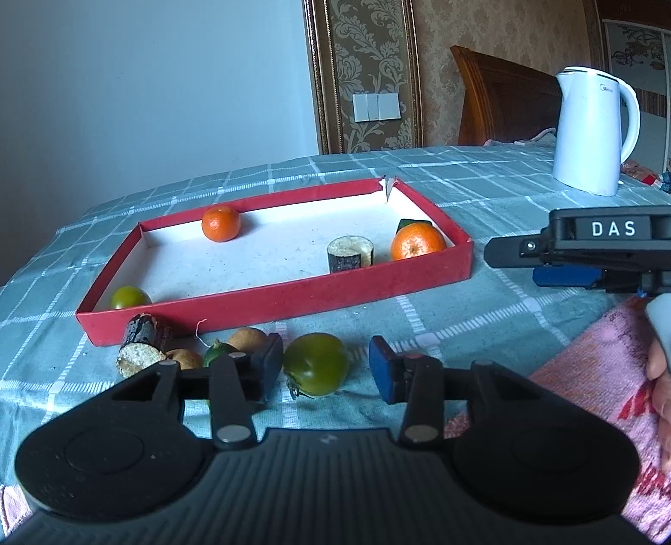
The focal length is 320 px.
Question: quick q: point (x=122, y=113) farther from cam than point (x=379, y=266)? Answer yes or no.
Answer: Yes

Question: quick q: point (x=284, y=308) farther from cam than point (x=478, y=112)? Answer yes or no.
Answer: No

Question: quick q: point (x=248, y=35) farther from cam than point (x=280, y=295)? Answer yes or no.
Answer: Yes

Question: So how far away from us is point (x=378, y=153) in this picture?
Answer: 68.3 cm

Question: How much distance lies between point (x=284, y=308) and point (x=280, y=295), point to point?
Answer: 1.3 cm

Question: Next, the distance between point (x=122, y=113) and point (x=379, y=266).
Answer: 86.8 cm

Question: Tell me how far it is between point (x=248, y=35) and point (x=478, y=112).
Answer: 85.6 cm

